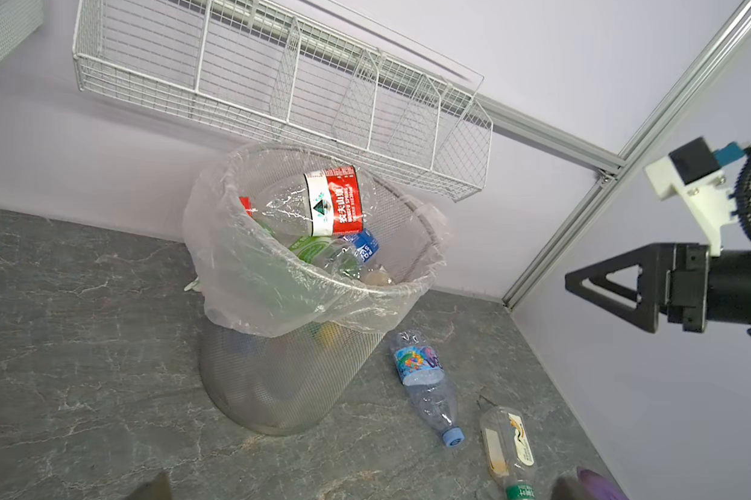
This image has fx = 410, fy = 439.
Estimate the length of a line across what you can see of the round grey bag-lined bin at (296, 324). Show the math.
Real span ≈ 24.2 cm
Edge pixels: (190, 199), (374, 347)
Span in pixels = √((374 − 190)² + (347 − 199)²) = 236 px
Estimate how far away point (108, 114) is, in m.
0.60
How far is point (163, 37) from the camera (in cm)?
55.6
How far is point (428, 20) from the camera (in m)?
0.62
